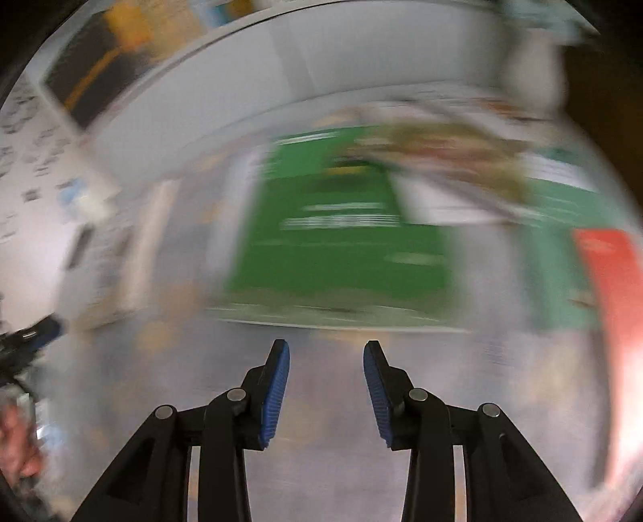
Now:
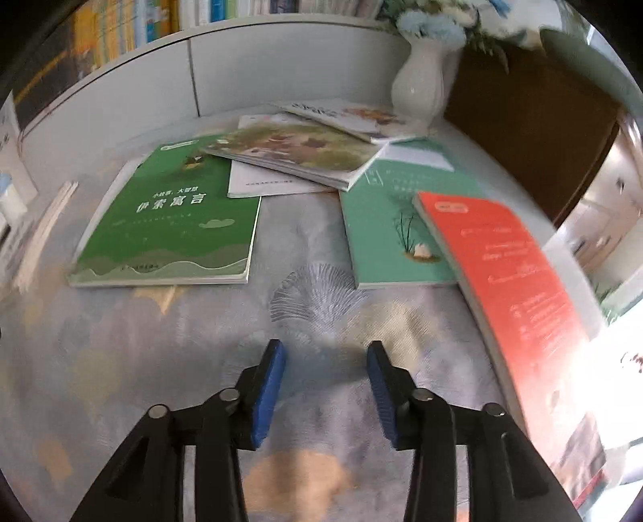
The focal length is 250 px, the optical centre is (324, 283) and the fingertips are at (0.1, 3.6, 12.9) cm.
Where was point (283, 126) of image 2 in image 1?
[426, 124]
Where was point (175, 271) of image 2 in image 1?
[381, 318]
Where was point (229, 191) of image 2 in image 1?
[406, 214]
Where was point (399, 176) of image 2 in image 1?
[558, 203]
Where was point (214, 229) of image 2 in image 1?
[407, 265]
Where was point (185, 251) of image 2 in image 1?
[383, 292]
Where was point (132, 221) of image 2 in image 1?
[287, 244]
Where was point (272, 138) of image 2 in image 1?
[426, 143]
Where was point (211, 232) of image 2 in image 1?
[406, 269]
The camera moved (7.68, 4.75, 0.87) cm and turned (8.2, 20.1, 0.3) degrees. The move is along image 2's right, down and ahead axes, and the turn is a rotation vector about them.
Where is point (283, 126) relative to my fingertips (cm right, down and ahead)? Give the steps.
Same point in image 1: (426, 124)
Lens distortion: noticeable, but triangulation still works here
With the camera's turn undone = (426, 124) rotated by (-8.2, -20.1, -0.3) degrees = (329, 179)
Disparity in y = 179 - 126 = 53 px
Pixels from centre = 179 - 283 = -104 px
Depth = (focal length × move down - pixels from centre × move ahead) / disparity = (250 × 4.75 - (-104) × 0.87) / 53 = (1187.5 - (-90.48)) / 53 = 1277.98 / 53 = 24.1 cm
Right of the camera ≈ -4.6 cm
Down from the camera ≈ -18.0 cm
From the fingertips = (right, down, depth) - fingertips = (-4.6, -18.0, 24.1) - (0.1, 3.6, 12.9) = (-4.7, -21.6, 11.2) cm
If I closed now, would that point be between the fingertips? no
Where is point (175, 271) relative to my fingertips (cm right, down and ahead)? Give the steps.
Same point in image 1: (381, 318)
Lens distortion: too large to triangulate
Depth by eye ≈ 13.6 cm
Right of the camera ≈ -9.3 cm
Down from the camera ≈ -0.8 cm
From the fingertips = (right, down, depth) - fingertips = (-9.3, -0.8, 13.6) - (0.1, 3.6, 12.9) = (-9.4, -4.4, 0.7) cm
If I closed now, would that point be between the fingertips? no
